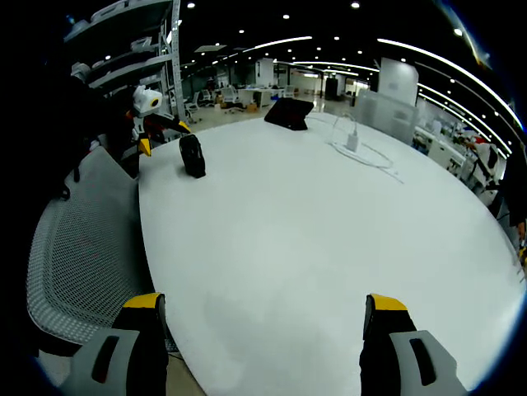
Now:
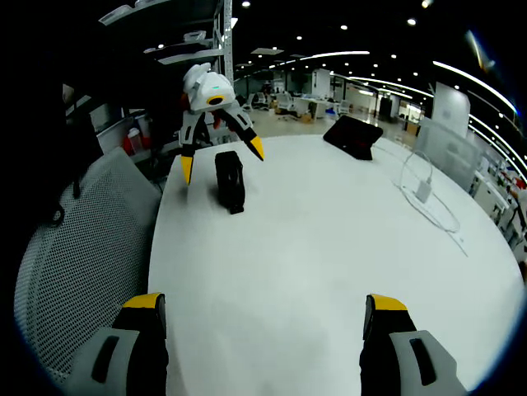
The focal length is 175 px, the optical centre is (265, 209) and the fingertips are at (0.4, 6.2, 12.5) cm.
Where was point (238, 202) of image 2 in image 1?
[200, 169]
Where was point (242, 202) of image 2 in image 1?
[203, 168]
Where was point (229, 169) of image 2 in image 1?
[190, 145]
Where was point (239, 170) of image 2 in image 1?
[198, 146]
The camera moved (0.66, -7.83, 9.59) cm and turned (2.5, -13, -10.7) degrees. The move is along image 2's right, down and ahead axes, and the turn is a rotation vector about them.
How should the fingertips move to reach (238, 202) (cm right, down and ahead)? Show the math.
In image 1: (200, 169)
Lens distortion: too large to triangulate
Depth ≈ 30.2 cm
Right of the camera = (x - centre x) × depth / focal length = (238 - 265) × 30.2 / 175 = -4.7 cm
Down from the camera = (y - centre y) × depth / focal length = (202 - 209) × 30.2 / 175 = -1.2 cm
Offset = (right, down, depth) - fingertips = (-4.7, -1.2, 30.2) - (0.4, 6.2, 12.5) = (-5.1, -7.4, 17.7) cm
Is that point where the fingertips would close? no
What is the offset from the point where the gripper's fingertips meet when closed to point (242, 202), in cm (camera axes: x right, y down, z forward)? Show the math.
In image 1: (203, 168)
Lens distortion: too large to triangulate
Depth ≈ 30.4 cm
Right of the camera = (x - centre x) × depth / focal length = (242 - 265) × 30.4 / 175 = -4.0 cm
Down from the camera = (y - centre y) × depth / focal length = (202 - 209) × 30.4 / 175 = -1.2 cm
Offset = (right, down, depth) - fingertips = (-4.0, -1.2, 30.4) - (0.4, 6.2, 12.5) = (-4.4, -7.4, 17.9) cm
Is that point where the fingertips would close? no
